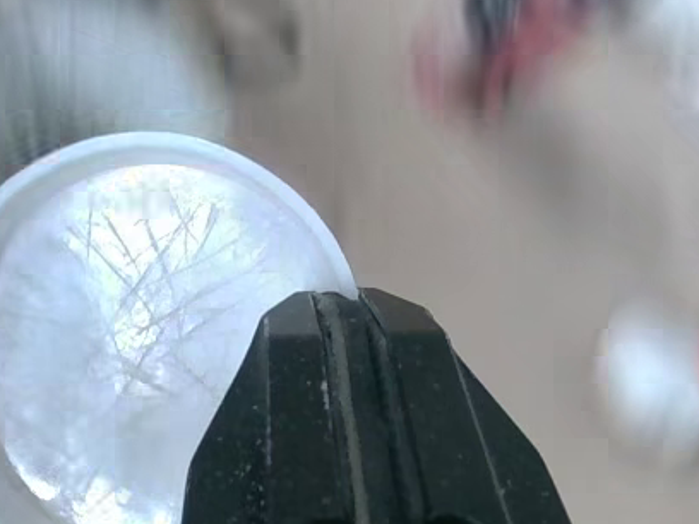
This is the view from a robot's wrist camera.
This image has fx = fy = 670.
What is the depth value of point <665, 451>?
0.378 m.

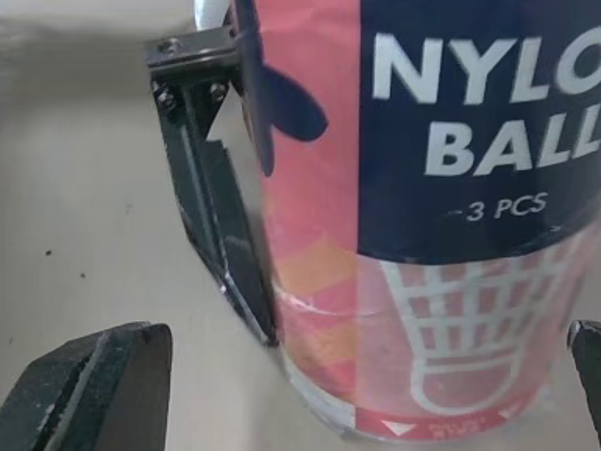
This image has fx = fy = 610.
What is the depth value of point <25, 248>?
0.172 m.

